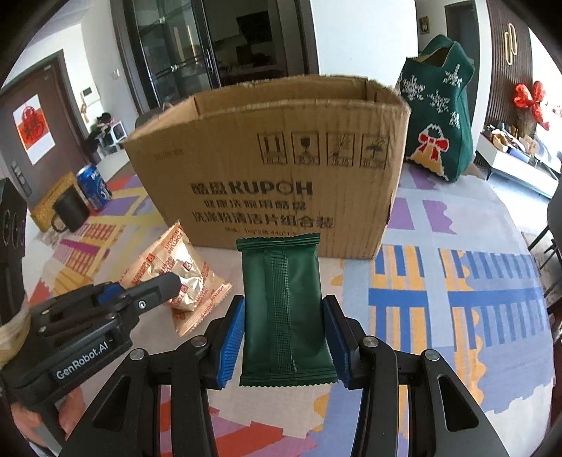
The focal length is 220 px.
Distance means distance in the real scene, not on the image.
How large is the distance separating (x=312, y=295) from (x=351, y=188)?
0.254ft

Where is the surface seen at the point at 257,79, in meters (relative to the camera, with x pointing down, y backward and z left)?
(-2.461, -2.592, 0.396)

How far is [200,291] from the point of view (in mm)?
171

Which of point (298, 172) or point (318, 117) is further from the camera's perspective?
point (298, 172)

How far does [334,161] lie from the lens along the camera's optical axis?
12.8cm

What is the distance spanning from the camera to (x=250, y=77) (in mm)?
2570

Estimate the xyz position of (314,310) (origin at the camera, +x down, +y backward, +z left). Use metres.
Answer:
(0.036, -0.110, -0.016)

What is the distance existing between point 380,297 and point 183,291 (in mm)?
170

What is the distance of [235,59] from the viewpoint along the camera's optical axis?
2.512 meters

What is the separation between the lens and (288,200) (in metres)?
0.162

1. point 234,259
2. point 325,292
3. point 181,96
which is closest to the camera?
point 325,292

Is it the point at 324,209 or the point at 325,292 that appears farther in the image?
the point at 325,292

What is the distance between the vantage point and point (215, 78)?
117.5 cm

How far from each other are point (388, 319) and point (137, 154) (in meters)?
0.264

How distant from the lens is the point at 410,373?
2.35 inches

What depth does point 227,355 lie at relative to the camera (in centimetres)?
7.3

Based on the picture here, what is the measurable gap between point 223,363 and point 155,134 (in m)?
0.161

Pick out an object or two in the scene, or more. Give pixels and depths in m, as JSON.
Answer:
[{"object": "green packet", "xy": [285, 305], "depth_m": 0.111}]
